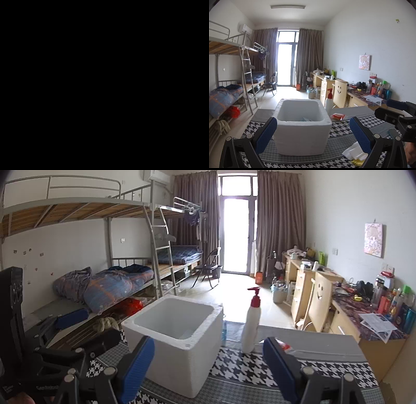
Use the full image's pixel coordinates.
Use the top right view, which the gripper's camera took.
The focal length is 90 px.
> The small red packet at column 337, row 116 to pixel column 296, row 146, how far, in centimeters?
Approximately 34.3 cm.
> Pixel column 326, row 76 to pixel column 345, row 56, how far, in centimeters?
Approximately 78.7 cm.
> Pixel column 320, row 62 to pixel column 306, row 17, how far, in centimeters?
Approximately 216.0 cm.
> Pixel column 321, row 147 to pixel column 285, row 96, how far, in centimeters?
Approximately 272.1 cm.
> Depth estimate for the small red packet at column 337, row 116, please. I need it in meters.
Approximately 0.494 m.
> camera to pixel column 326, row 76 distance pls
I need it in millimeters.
Approximately 2105 mm.
